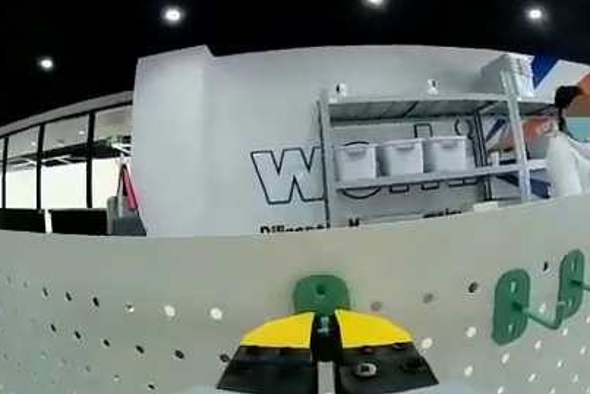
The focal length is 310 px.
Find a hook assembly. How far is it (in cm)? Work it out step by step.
Location: (321, 295)
Endpoints: (293, 293), (349, 293)
Apparent size = 349 − 293 = 56 px
Real size ≈ 2.5 cm
Depth = focal length × real size ÷ apparent size = 310 × 2.5 ÷ 56 = 13.8 cm
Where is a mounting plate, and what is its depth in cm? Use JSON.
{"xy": [135, 317], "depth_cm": 13.1}
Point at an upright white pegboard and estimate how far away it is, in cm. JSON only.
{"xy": [106, 308], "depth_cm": 13.1}
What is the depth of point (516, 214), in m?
0.139
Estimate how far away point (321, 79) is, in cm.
268.2
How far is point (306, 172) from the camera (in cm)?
257.7
